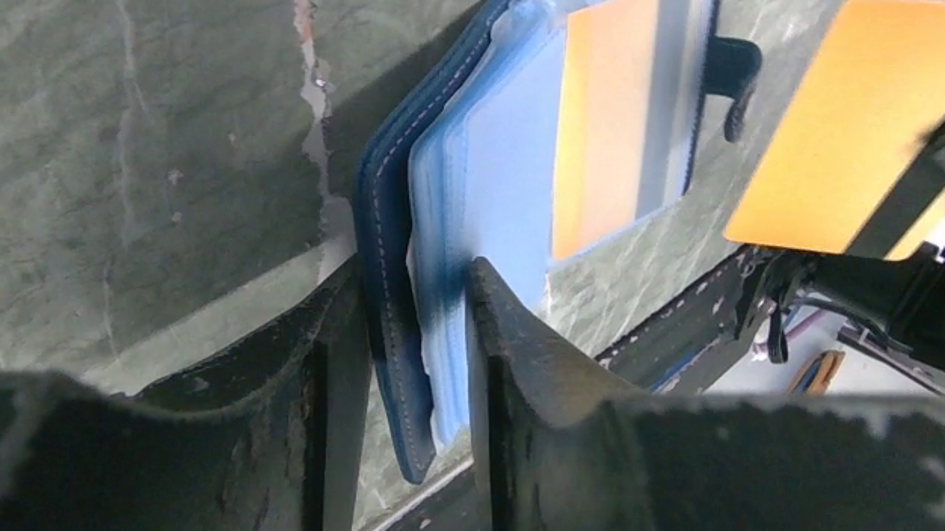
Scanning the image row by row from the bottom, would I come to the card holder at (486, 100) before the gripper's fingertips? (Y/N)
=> N.
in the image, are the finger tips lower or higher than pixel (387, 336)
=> Higher.
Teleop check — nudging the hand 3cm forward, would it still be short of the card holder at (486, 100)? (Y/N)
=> N.
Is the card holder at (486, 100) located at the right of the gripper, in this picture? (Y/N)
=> Y.
